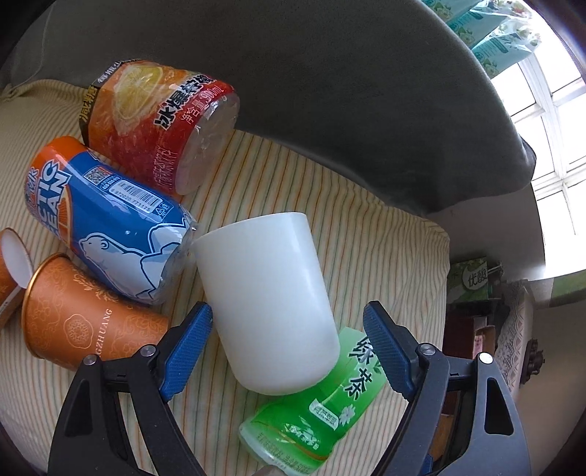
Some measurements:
Please estimate how far point (x=436, y=301) lies from point (x=204, y=219). Use cm. Just the number.
=> 28.7
camera to point (x=352, y=267) distance pls
Use cm. Just the number.
=> 20.1
As seen in the photo, which lies farther from the camera: point (x=292, y=297) or point (x=204, y=219)?
=> point (x=204, y=219)
How far into the scene is point (x=250, y=170), counting from the camera in cm? Just the number.
=> 18.5
